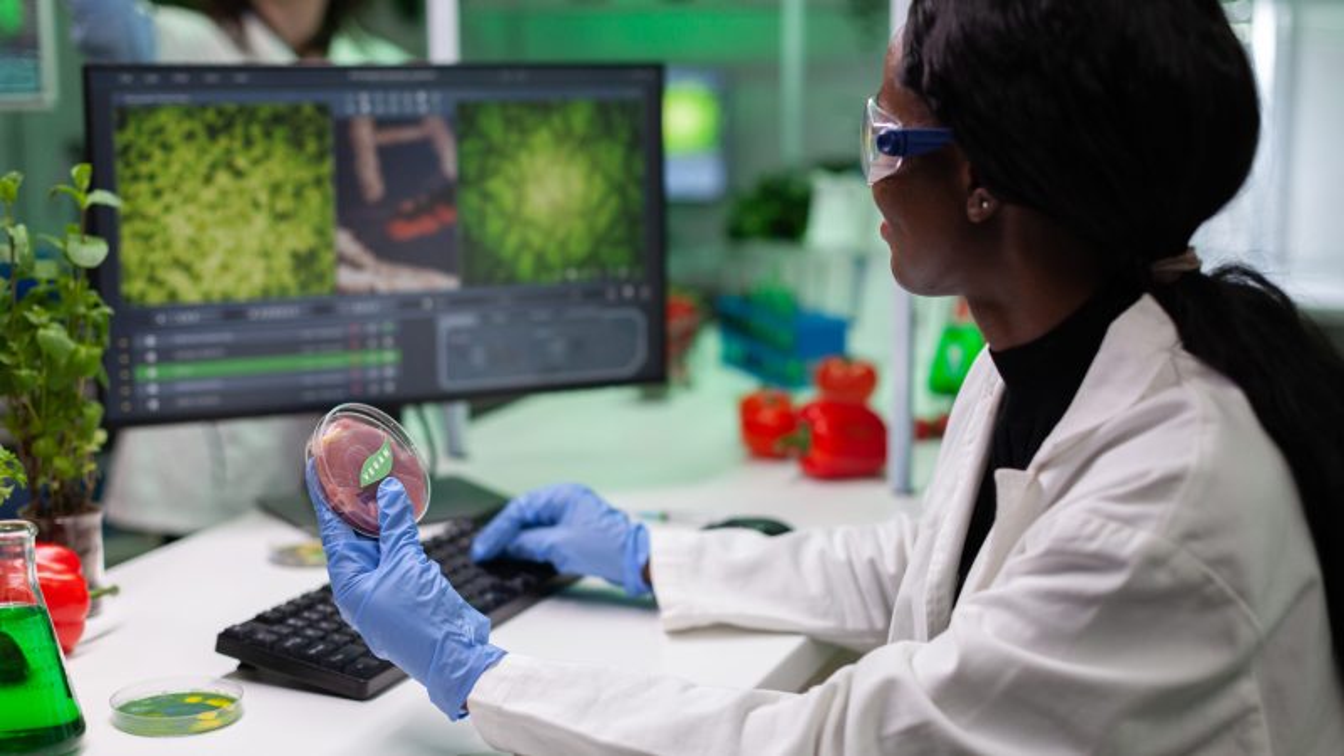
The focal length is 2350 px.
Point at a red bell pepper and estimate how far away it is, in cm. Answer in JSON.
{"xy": [63, 592], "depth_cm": 175.7}
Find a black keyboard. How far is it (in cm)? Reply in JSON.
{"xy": [343, 652], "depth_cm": 172.0}
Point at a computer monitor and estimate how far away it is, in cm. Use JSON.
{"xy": [373, 232], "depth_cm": 219.0}
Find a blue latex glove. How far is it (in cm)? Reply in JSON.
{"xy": [405, 600], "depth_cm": 161.4}
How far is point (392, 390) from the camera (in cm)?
221.6
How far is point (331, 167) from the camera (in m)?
2.167
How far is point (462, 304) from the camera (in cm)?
224.6
